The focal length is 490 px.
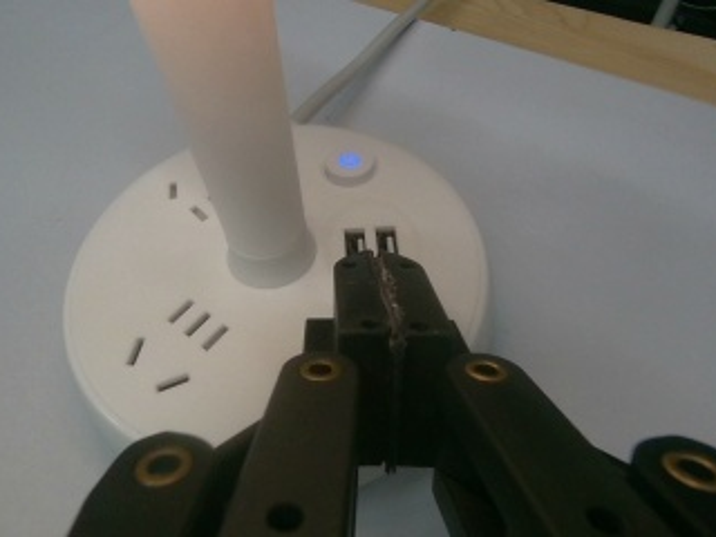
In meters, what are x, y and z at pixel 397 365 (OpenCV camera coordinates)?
(0.006, 0.015, 0.077)

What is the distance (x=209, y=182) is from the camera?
10.3 centimetres

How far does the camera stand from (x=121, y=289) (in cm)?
12.7

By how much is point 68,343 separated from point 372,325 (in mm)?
86

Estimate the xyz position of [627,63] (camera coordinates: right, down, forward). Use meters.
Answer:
(0.146, -0.112, 0.274)

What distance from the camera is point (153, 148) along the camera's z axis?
0.680ft

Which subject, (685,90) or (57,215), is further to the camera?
(685,90)

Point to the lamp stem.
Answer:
[238, 135]

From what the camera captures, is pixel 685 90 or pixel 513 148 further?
pixel 685 90

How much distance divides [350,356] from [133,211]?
0.329 feet

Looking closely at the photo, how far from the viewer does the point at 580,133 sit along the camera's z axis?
0.681 ft

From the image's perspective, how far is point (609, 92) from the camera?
0.224 m

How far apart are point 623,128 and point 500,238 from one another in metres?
0.085

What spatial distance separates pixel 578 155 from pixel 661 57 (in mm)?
132

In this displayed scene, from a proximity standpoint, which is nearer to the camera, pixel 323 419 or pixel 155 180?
pixel 323 419

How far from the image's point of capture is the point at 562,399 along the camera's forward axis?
13.9 centimetres

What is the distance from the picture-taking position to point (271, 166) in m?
0.100

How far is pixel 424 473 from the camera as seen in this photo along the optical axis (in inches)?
4.52
